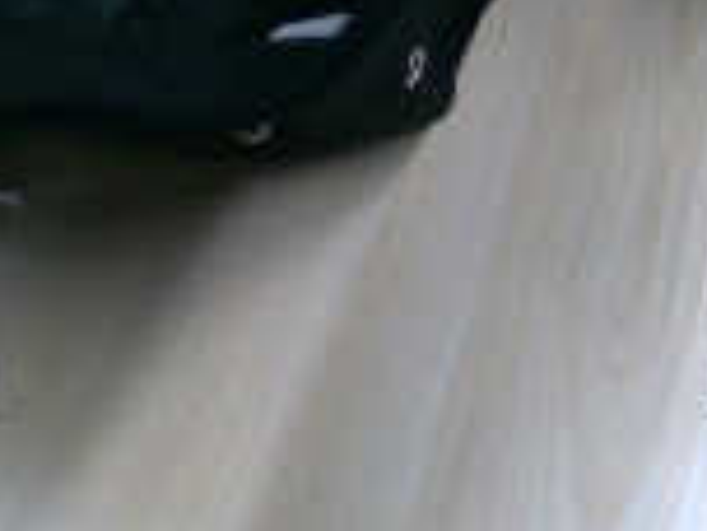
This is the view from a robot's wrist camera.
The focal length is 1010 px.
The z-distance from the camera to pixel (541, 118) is 29.0 cm.
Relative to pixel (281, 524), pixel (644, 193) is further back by 6.3 cm.
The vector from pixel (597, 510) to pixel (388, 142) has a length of 10.9 cm.
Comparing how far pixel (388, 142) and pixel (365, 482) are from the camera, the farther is pixel (388, 142).
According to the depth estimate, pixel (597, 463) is 23.1 cm from the camera.
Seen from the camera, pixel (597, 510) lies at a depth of 22.5 cm.
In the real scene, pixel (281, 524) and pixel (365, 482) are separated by 2.0 cm, point to point.
